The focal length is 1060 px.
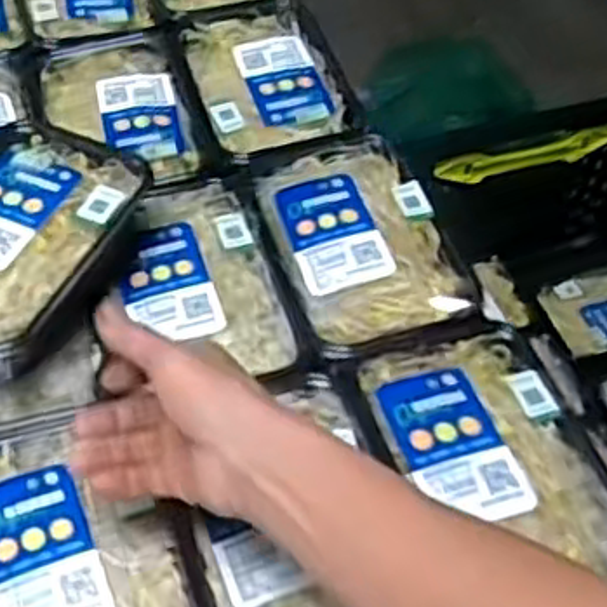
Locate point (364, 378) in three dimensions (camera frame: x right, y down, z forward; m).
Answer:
(0.036, 0.044, 0.670)

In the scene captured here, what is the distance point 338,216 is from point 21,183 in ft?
0.714

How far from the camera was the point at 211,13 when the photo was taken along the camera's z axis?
0.882 metres

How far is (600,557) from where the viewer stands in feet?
1.996

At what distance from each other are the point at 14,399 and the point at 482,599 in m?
0.345

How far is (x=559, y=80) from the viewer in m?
2.100

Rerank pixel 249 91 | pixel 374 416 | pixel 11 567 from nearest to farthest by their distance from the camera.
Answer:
pixel 11 567, pixel 374 416, pixel 249 91

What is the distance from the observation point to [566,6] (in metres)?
2.215

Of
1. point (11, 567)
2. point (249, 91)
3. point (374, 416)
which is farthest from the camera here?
point (249, 91)

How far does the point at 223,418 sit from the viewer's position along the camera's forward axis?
49.0 cm

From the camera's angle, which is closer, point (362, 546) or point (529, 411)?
point (362, 546)

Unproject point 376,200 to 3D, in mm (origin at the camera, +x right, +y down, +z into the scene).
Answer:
(51, -73, 753)

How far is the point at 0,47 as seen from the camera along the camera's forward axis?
0.859 metres

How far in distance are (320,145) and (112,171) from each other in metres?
0.181

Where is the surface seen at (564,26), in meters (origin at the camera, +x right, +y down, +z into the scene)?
(0.535, -0.568, 2.181)

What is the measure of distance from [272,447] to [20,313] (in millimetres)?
213

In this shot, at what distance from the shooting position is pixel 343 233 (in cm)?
73.3

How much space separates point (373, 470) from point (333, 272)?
0.274 metres

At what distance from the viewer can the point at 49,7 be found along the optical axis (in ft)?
2.871

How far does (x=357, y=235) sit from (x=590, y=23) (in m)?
1.662

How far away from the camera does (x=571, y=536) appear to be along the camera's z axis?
2.017ft

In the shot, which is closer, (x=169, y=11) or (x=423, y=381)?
(x=423, y=381)

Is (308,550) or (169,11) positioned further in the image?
(169,11)
